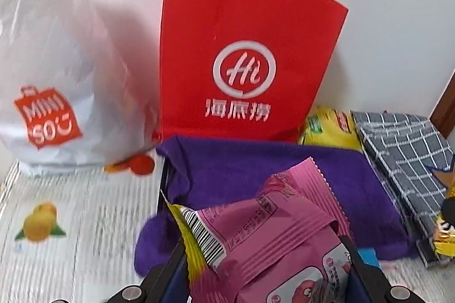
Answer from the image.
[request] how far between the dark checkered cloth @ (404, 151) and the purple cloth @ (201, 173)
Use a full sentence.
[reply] Measured point to point, the dark checkered cloth @ (404, 151) and the purple cloth @ (201, 173) are 40.6 centimeters apart.
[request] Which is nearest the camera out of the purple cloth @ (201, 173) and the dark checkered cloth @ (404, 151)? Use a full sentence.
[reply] The nearer to the camera, of the purple cloth @ (201, 173) and the dark checkered cloth @ (404, 151), is the purple cloth.
